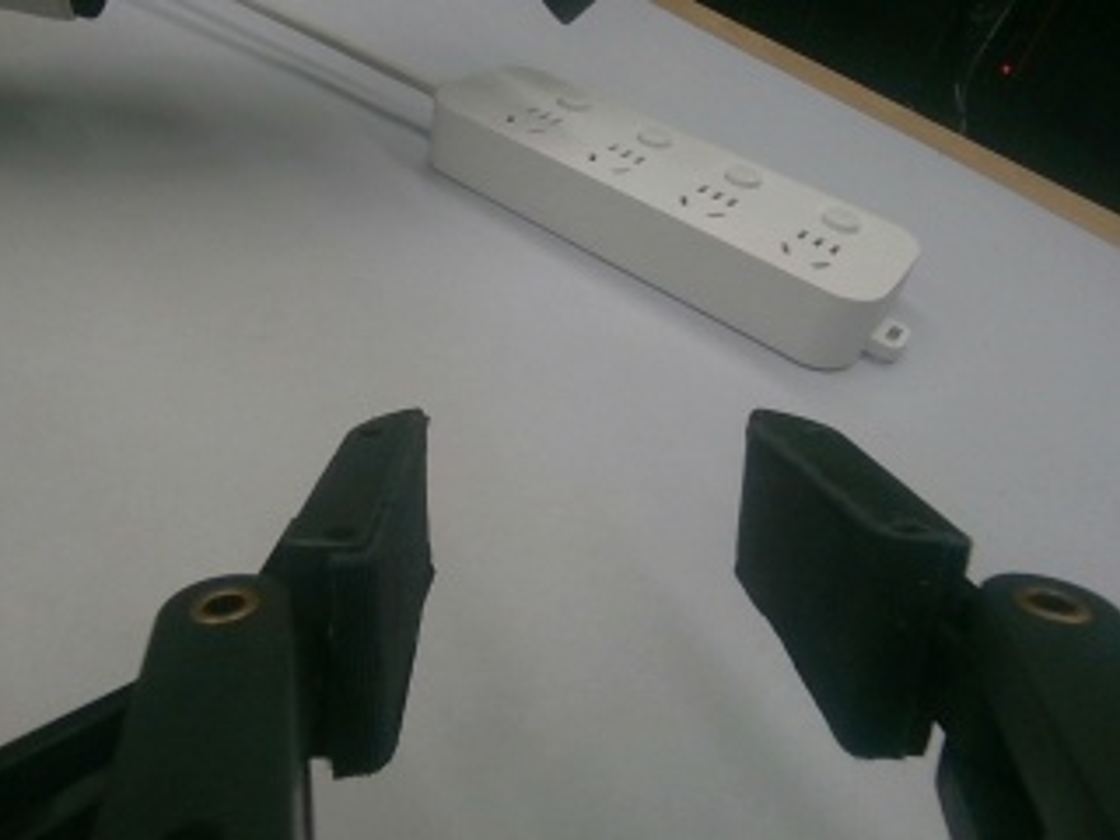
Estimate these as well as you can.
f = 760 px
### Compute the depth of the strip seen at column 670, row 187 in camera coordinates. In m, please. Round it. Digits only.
0.29

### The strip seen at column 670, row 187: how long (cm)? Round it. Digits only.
19

